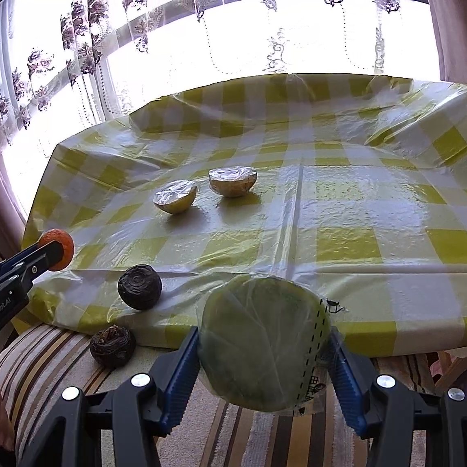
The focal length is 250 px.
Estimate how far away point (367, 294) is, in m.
0.172
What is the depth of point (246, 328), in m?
0.103
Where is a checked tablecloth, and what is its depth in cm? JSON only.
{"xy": [384, 227], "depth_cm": 22.6}
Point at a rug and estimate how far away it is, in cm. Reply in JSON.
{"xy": [262, 448], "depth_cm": 10.8}
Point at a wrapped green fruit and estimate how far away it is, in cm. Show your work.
Pixel: (264, 344)
Opposite edges: (198, 333), (325, 353)
Span in the image = sqrt((325 - 198)^2 + (353 - 333)^2) = 129 px
Physical span ≈ 5.5 cm
Distance = focal length * physical span / span in the image = 250 * 5.5 / 129 = 10.7 cm
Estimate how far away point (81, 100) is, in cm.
52.3
